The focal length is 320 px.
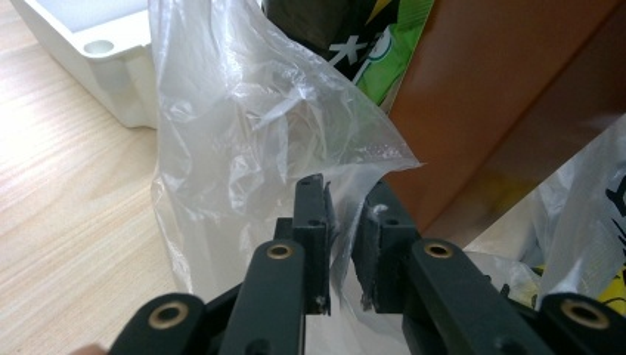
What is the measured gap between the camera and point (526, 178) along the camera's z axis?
0.401 ft

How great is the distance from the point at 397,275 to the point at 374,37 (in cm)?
11.6

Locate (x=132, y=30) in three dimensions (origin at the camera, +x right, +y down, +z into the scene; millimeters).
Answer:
(-182, -148, 321)

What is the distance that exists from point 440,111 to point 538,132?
3.0cm

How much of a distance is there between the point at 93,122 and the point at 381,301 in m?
0.262

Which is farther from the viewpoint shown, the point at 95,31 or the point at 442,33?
the point at 95,31

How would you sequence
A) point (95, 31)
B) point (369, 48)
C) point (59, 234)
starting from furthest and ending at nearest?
point (95, 31), point (59, 234), point (369, 48)

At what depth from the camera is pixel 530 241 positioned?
0.217 meters

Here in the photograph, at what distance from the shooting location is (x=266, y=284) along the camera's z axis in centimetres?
6.1

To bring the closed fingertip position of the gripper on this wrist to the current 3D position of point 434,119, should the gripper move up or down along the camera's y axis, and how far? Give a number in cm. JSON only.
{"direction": "up", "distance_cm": 2.8}

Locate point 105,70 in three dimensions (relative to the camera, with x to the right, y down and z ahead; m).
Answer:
(-0.118, -0.061, 0.181)

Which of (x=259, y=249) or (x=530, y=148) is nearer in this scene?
(x=259, y=249)

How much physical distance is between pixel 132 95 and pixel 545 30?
0.219m

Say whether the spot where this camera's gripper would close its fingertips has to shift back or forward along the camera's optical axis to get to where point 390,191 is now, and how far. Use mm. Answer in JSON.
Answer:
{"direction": "back", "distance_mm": 19}

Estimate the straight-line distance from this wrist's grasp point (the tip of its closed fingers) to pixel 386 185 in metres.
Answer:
0.020

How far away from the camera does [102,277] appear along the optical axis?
0.180 m

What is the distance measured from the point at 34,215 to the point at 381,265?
22.3 centimetres

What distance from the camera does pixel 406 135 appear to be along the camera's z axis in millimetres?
134

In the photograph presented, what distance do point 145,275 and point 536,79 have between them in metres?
0.201

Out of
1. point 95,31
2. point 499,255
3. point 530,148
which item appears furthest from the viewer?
point 95,31

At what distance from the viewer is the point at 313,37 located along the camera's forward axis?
0.147 meters

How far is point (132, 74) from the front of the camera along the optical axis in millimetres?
192

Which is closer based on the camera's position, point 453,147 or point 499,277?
point 453,147

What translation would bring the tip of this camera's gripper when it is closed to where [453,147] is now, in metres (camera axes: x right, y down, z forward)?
(0.038, -0.017, -0.003)

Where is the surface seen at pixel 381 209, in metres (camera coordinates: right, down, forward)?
(0.018, 0.008, 0.084)

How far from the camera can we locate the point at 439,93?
0.365 ft

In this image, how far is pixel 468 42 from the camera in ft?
0.314
